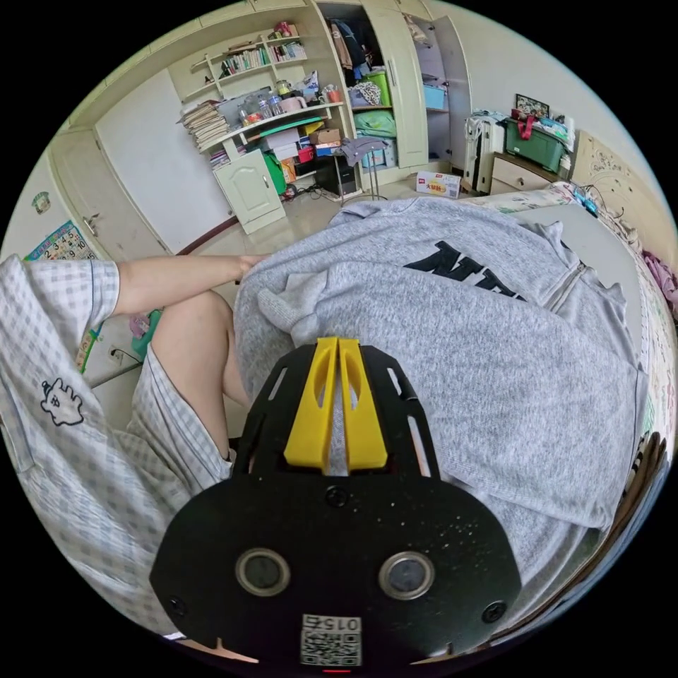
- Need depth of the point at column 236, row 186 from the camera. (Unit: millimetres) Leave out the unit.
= 1241
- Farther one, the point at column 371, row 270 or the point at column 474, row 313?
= point at column 371, row 270
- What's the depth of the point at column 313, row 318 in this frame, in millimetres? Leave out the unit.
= 206
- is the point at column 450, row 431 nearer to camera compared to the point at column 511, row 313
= yep
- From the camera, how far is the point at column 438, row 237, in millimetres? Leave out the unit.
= 275
